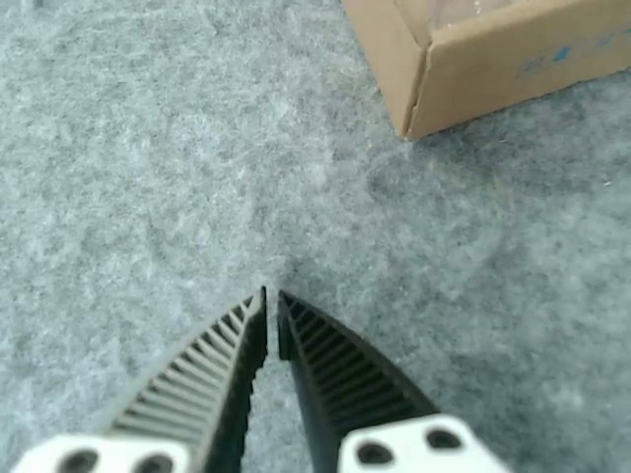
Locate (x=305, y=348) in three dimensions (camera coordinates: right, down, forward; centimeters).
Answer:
(-0.2, 2.6, 10.7)

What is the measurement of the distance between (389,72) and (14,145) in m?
0.155

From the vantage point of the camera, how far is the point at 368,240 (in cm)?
15.7

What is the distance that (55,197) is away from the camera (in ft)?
0.578

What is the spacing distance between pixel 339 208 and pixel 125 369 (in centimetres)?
9.4

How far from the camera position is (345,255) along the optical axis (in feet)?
0.514

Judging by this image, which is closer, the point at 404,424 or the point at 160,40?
the point at 404,424

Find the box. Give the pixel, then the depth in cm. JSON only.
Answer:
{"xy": [472, 49], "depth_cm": 12.1}

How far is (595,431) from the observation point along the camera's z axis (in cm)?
13.4

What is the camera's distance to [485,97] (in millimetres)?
149

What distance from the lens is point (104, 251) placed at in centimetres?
16.7

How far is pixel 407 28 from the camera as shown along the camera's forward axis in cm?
12.0

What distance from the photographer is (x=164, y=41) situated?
19.0 centimetres

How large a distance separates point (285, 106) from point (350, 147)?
31 millimetres

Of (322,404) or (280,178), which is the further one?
(280,178)

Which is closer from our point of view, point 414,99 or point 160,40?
point 414,99

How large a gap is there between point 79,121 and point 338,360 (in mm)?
152

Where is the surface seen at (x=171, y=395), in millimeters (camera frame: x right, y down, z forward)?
(-29, 31, 90)
